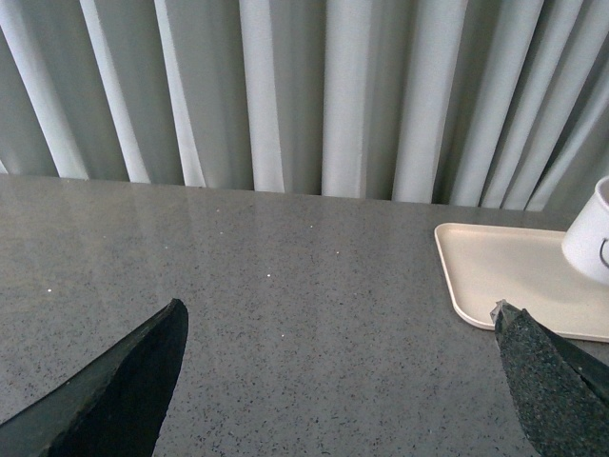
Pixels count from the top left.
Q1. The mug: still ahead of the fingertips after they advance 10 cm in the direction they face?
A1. yep

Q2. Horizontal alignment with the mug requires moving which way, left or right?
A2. right

